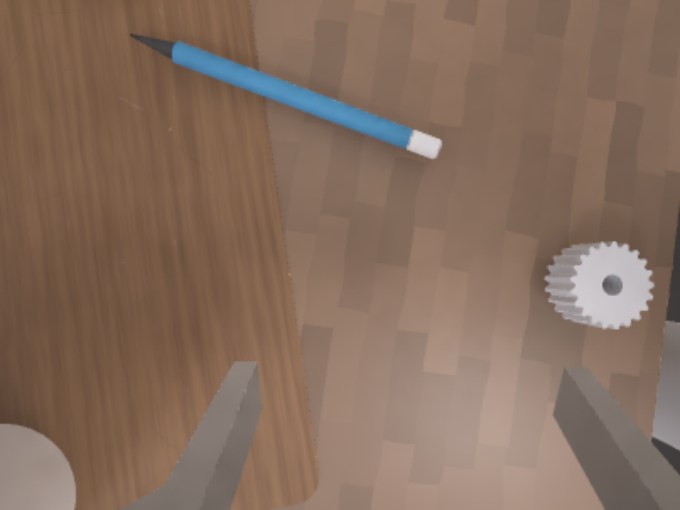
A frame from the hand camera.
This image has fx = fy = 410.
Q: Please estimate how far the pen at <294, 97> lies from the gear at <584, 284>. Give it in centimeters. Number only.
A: 14.0
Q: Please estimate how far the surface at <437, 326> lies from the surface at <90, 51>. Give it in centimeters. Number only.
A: 18.9
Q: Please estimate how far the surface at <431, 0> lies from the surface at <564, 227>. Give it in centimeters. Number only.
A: 11.9
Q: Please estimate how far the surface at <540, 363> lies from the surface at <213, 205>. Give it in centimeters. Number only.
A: 15.9
